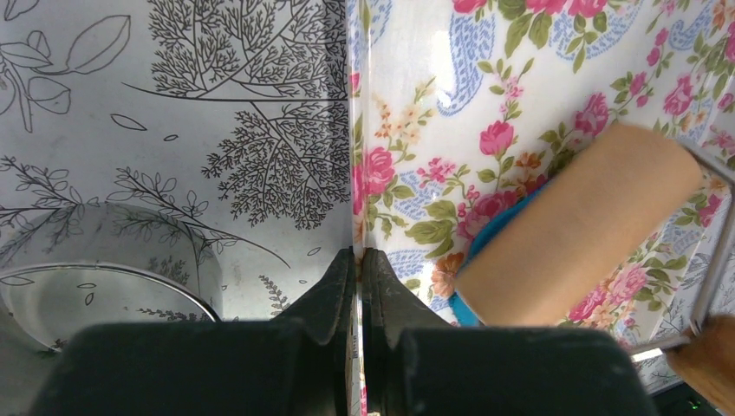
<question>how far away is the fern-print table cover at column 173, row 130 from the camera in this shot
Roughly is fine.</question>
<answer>11 cm</answer>
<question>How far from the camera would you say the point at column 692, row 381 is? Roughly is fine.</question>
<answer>13 cm</answer>
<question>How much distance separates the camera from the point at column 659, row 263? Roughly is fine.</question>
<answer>24 cm</answer>
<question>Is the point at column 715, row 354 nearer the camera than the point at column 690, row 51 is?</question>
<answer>yes</answer>
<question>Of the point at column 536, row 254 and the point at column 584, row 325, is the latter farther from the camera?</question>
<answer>yes</answer>
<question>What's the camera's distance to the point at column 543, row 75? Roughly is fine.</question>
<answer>14 cm</answer>
